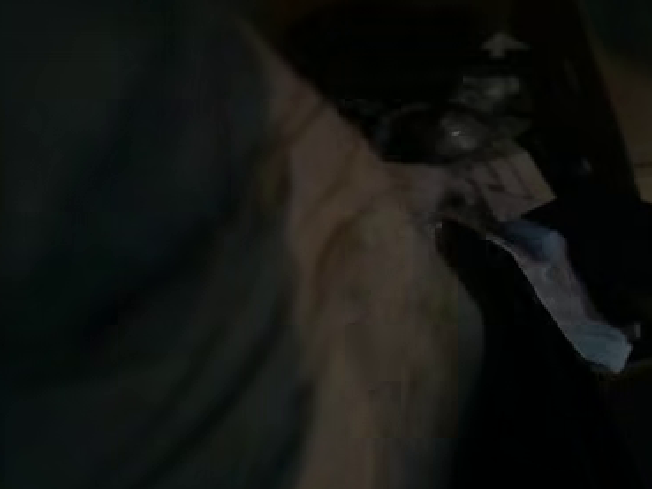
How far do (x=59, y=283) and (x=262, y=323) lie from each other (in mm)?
18

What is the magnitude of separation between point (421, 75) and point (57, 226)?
2.476ft

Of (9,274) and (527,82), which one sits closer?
(9,274)

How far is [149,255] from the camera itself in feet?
0.206

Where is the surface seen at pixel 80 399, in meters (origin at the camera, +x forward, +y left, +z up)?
(0.059, 0.019, -0.012)

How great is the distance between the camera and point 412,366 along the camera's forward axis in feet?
0.230

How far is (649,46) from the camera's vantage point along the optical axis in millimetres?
876

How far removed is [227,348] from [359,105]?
2.347 feet

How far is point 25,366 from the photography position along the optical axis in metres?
0.058

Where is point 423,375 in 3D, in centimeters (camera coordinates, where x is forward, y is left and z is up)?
(7.0, -0.9, -1.2)

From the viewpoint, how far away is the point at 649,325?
0.606 m

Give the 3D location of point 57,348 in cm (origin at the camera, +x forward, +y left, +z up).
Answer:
(5.9, 2.1, -0.8)

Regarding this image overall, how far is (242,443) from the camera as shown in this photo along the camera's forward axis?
0.213 ft

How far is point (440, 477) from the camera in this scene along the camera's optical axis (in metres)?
0.071

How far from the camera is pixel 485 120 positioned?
2.451 feet

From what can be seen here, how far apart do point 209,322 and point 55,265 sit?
1.4cm

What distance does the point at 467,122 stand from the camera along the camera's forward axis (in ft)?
2.369

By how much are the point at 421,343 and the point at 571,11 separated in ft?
2.335

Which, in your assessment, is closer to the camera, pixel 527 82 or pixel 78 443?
pixel 78 443

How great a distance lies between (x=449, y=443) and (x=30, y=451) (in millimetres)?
37
